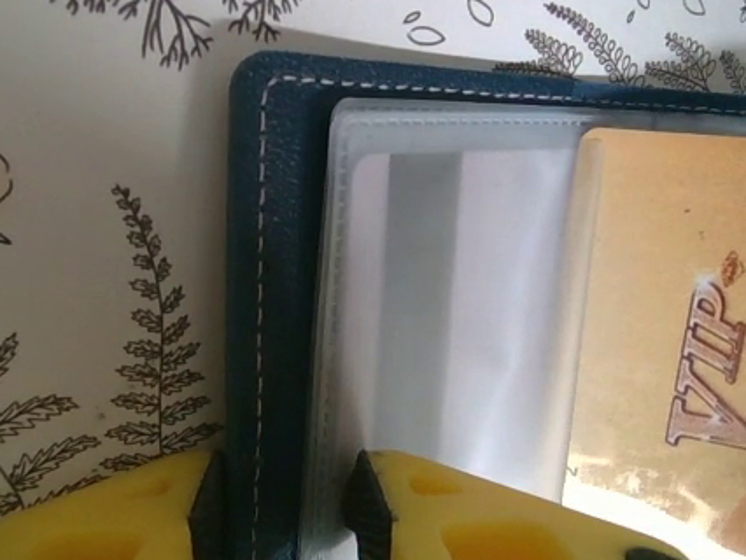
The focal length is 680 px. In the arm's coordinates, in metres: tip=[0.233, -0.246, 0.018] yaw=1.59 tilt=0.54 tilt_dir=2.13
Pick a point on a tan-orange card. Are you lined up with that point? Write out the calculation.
Tan-orange card: pixel (694, 319)
Spot straight below the gripper: (292, 481)
Error right in the image ≈ 0.075 m
Error up in the image ≈ 0.013 m
Image right, in the arm's axes = (cos(yaw), sin(yaw)) = (cos(1.59), sin(1.59)) = (-0.019, 1.000)
Image up, in the arm's axes = (-sin(yaw), cos(yaw)) = (-1.000, -0.019)
Move = error right × image right + error up × image up = 0.075 × (-0.019, 1.000) + 0.013 × (-1.000, -0.019) = (-0.014, 0.075) m
New position = tip + move = (0.233, -0.246) + (-0.014, 0.075) = (0.219, -0.171) m
Length of the move = √((-0.014)² + 0.075²) = 0.076 m
Lined up (within 0.02 m)? 0.076 ≥ 0.02, so no
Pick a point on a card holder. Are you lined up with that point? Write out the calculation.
Card holder: pixel (260, 336)
Spot straight below the gripper: (292, 481)
Error right in the image ≈ -0.005 m
Error up in the image ≈ 0.022 m
Image right, in the arm's axes = (cos(yaw), sin(yaw)) = (cos(1.59), sin(1.59)) = (-0.019, 1.000)
Image up, in the arm's axes = (-sin(yaw), cos(yaw)) = (-1.000, -0.019)
Move = error right × image right + error up × image up = -0.005 × (-0.019, 1.000) + 0.022 × (-1.000, -0.019) = (-0.022, -0.005) m
New position = tip + move = (0.233, -0.246) + (-0.022, -0.005) = (0.211, -0.251) m
Length of the move = √((-0.022)² + (-0.005)²) = 0.023 m
Lined up (within 0.02 m)? 0.023 ≥ 0.02, so no
